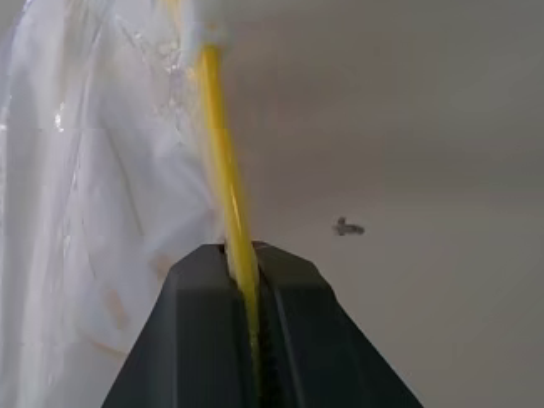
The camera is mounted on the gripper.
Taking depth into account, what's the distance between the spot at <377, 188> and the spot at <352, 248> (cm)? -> 1.9 centimeters
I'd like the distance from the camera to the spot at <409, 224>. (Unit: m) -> 0.174 meters
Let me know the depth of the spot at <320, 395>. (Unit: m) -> 0.067 meters
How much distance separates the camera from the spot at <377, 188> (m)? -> 0.184 meters
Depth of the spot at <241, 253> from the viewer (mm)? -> 85 millimeters
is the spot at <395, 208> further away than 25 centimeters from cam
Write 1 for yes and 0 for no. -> 0
